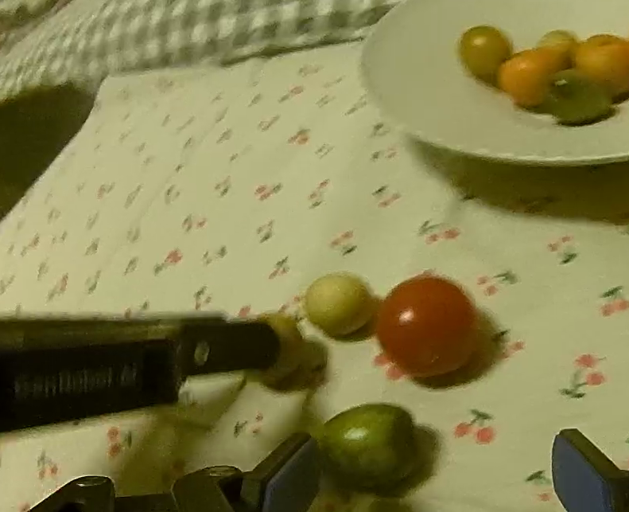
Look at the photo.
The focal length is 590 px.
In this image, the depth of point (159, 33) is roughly 50.1 cm.
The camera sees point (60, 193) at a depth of 43.4 cm.
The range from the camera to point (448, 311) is 19.3 cm.
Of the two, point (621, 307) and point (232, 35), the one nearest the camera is point (621, 307).
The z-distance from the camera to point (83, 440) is 25.0 cm.
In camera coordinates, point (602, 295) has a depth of 19.7 cm.
